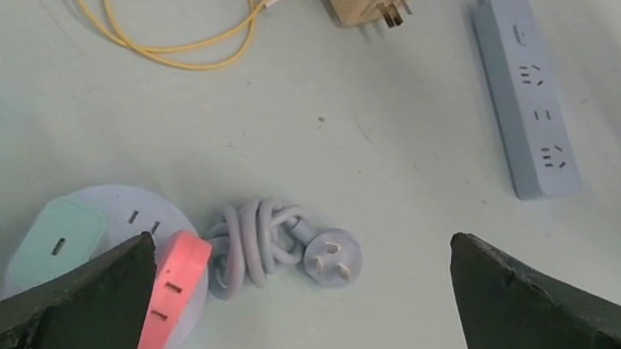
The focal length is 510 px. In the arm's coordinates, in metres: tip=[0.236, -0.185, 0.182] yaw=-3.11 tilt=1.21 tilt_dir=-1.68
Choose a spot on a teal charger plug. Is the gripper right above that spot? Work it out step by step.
Teal charger plug: at (66, 235)
Going straight down, the gripper lands at: (210, 296)
Gap right in the image ≈ -0.074 m
Gap up in the image ≈ 0.018 m
Image right, in the arm's axes = (cos(yaw), sin(yaw)) = (cos(-3.11), sin(-3.11)) = (-1.000, -0.032)
Image up, in the arm's axes = (-sin(yaw), cos(yaw)) = (0.032, -1.000)
Move = gap right × image right + gap up × image up = -0.074 × (-1.000, -0.032) + 0.018 × (0.032, -1.000) = (0.075, -0.016) m
Goal = tip + move = (0.236, -0.185) + (0.075, -0.016) = (0.311, -0.201) m
Distance to move = √(0.075² + (-0.016)²) = 0.077 m
Lined up (within 0.02 m)? 0.077 ≥ 0.02, so no
